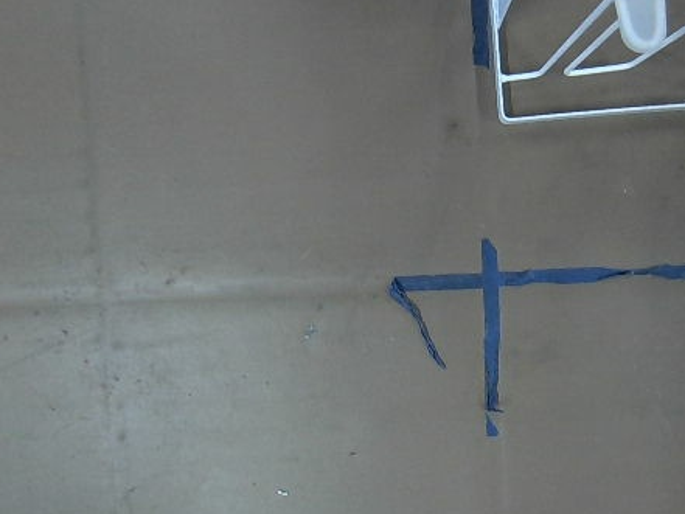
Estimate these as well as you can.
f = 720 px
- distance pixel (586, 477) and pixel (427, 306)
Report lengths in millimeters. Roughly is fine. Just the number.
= 154
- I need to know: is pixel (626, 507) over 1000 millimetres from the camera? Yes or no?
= no
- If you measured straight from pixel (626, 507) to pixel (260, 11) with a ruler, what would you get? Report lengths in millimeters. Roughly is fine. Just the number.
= 399
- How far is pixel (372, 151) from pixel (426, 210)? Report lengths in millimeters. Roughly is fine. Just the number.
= 51
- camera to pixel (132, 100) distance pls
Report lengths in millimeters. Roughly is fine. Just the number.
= 477
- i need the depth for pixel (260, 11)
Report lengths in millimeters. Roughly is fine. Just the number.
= 468
